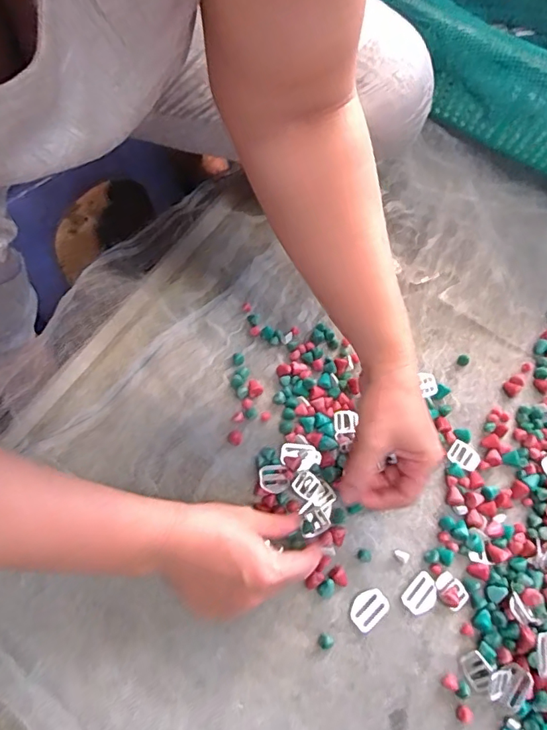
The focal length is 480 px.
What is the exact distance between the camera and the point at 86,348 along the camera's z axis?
491mm

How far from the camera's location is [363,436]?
0.362 meters

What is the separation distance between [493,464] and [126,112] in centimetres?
41.6

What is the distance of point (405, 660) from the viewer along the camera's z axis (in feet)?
1.294

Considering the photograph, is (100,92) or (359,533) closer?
(100,92)

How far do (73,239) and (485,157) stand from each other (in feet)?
1.850

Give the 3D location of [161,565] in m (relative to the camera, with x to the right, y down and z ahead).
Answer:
(-0.079, 0.140, 0.337)

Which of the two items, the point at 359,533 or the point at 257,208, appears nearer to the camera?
the point at 359,533

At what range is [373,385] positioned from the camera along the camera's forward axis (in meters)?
0.360

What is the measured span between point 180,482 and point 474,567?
270 mm

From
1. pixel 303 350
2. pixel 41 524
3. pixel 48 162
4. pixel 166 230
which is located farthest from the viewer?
pixel 166 230

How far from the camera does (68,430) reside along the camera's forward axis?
0.417 m

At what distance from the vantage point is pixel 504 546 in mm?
421

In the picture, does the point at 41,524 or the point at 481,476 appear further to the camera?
the point at 481,476

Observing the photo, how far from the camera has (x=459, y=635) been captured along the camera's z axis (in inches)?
15.81

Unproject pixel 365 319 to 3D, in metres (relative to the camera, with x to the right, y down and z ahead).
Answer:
(0.068, -0.033, 0.355)

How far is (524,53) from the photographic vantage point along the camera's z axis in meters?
0.480

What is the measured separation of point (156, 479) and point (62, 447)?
84mm

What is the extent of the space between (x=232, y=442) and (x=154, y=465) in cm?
7.3

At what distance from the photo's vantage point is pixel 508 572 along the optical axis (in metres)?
0.416

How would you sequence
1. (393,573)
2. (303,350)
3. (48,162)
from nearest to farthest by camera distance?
1. (48,162)
2. (393,573)
3. (303,350)

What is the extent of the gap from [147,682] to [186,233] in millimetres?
426

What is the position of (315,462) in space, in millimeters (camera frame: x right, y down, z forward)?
(39, 90, 445)
